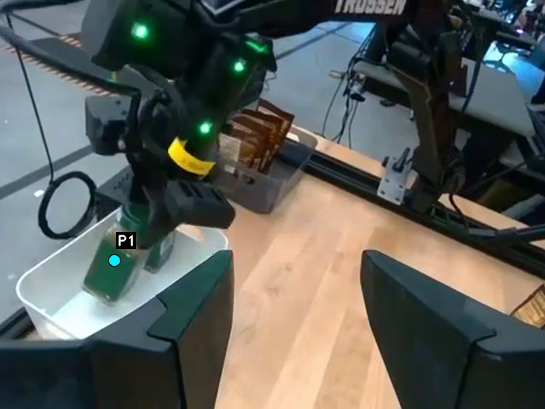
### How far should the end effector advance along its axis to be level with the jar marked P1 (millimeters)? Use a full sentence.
Measured along the approach axis, the fingertips are short of the jar marked P1 by 239 mm.

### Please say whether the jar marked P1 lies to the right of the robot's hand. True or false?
False.

